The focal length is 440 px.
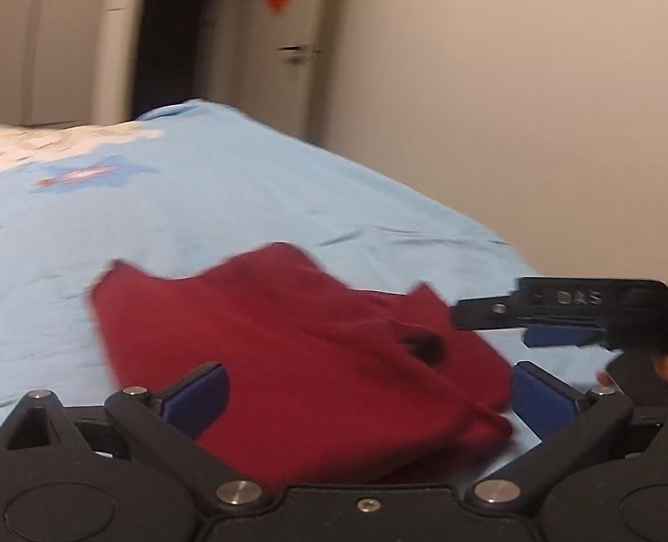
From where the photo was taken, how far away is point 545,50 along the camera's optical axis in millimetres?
1407

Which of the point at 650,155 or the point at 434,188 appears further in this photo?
the point at 434,188

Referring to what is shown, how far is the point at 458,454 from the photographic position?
24.9 centimetres

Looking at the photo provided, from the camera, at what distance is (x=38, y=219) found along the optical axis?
1.773 ft

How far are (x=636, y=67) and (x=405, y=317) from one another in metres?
1.403

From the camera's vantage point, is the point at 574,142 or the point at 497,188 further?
the point at 497,188

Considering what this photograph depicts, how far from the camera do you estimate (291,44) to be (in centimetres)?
226.9

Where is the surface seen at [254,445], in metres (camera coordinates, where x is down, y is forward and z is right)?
(0.093, 0.220, -0.043)

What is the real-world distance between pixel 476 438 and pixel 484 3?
1.929 metres

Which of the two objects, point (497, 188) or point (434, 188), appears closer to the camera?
point (497, 188)

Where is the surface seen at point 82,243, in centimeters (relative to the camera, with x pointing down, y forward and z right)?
(-3.1, 48.3, -31.4)

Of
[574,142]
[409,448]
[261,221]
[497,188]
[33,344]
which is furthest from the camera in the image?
[497,188]

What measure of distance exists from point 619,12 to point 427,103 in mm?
1049

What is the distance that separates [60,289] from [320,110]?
2.613m

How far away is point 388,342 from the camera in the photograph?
0.282 metres

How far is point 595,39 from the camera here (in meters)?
1.216

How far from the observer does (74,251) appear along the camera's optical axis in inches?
18.35

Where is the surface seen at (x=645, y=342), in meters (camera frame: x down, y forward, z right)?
(0.040, 0.192, 0.166)

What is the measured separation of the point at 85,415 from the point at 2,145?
1.410 meters

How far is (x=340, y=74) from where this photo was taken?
253.4 centimetres

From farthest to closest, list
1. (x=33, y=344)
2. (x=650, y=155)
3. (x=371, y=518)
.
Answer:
(x=650, y=155), (x=33, y=344), (x=371, y=518)

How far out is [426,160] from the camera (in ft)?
6.800

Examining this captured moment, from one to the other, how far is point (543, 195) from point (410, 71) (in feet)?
3.193
